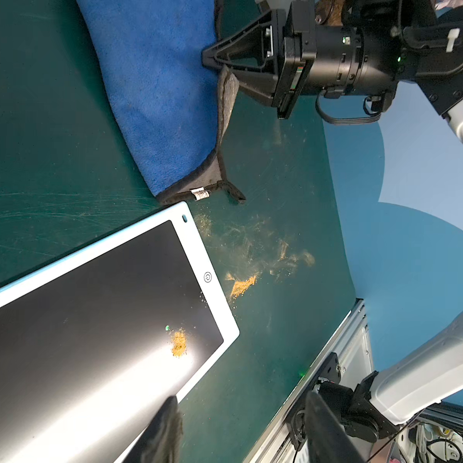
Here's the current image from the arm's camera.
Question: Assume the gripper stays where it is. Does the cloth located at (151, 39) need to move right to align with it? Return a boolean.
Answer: True

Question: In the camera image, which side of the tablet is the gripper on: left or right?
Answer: Right

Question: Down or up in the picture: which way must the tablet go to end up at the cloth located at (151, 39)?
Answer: Up

